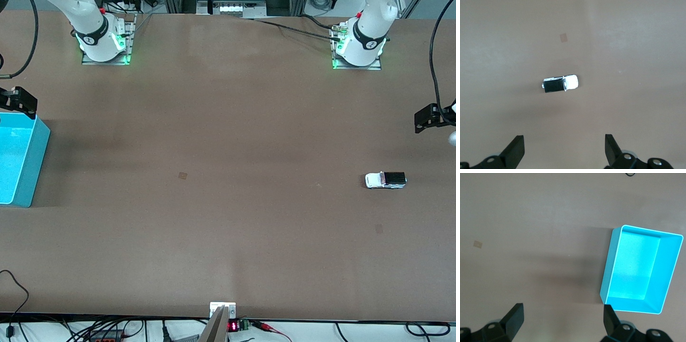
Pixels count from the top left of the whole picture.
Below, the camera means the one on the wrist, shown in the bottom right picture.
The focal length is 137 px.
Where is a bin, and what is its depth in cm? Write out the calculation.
Location: (607, 268)
Edge pixels: (605, 264), (671, 277)
Apparent size = √((671 - 605)² + (277 - 264)²) = 67 px
Actual size ≈ 24.9 cm
Depth = focal length × actual size / apparent size = 137 × 24.9 / 67 = 50.9 cm
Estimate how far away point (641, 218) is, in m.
0.563
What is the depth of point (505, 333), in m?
0.112
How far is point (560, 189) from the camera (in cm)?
51.3
